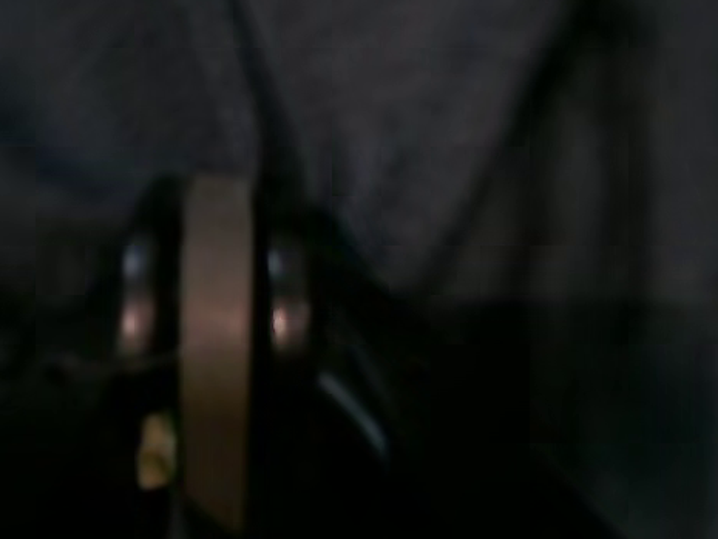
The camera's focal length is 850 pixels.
What's the camera's distance to the spot at pixel (x=127, y=289) in centimetres? Leave out the unit.
8.9
Compute the depth of the spot at pixel (x=437, y=295) in camera coordinates. Report lengths in centimetres. Leave out the unit.
13.1
Is the spot at pixel (x=159, y=6) at less than 9 cm from the camera? Answer yes or no.
no
From the camera, how far is the spot at pixel (x=664, y=301) in centimetres? Leave out the unit.
13.4
